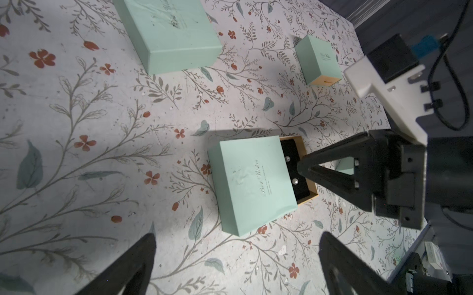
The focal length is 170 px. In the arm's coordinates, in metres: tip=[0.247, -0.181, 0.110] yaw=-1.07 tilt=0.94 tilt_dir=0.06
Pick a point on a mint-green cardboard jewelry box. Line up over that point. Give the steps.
Mint-green cardboard jewelry box: pixel (250, 174)
Going straight down, the gripper lands at: (189, 228)
Offset right in the picture ≈ 0.053 m
Offset up in the picture ≈ 0.052 m
Picture right, in the arm's axes = (cos(yaw), sin(yaw)) = (cos(-1.07), sin(-1.07)) = (0.480, -0.877)
Picture up, in the arm's axes = (-sin(yaw), cos(yaw)) = (0.877, 0.480)
Move = offset right * picture right + offset up * picture up = 0.053 * (0.480, -0.877) + 0.052 * (0.877, 0.480) = (0.071, -0.022) m
New position = tip + move = (0.247, -0.181) + (0.071, -0.022) = (0.318, -0.203) m
Distance to move = sqrt(0.071^2 + (-0.022)^2) = 0.074 m
Lined up to begin with (within 0.02 m)? 0.074 >= 0.02, so no
